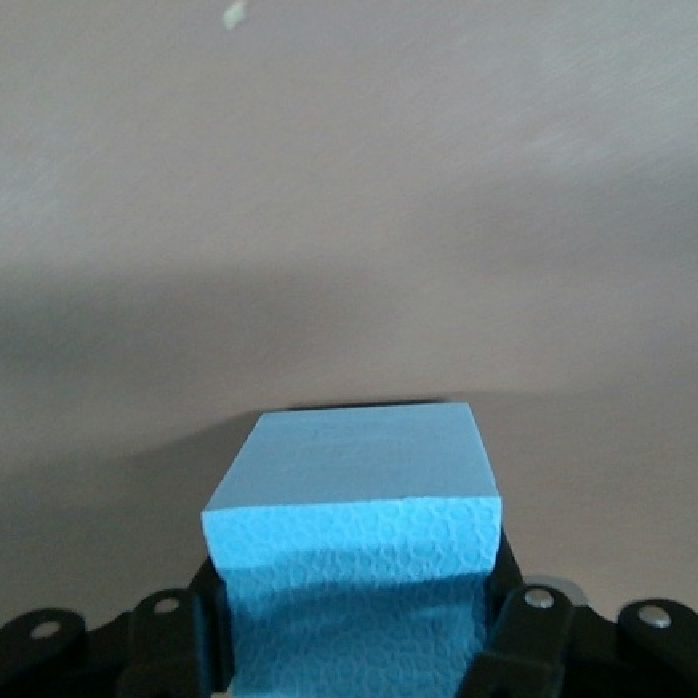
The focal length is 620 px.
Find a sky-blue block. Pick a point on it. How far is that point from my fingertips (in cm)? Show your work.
Where the fingertips would meet: at (366, 541), depth ≈ 16.4 cm
Sky-blue block: at (351, 521), depth ≈ 12.5 cm
Ahead = object depth - fingertip depth = 12.5 - 16.4 = -3.9 cm
Right of the fingertips ≈ 0.0 cm
Down from the fingertips ≈ -1.9 cm
Distance = sqrt(ahead^2 + right^2 + down^2) = sqrt((-3.9)^2 + 0.0^2 + (-1.9)^2) = 4.3 cm
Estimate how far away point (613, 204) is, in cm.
18.6
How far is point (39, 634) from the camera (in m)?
0.103
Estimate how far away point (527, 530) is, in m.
0.203
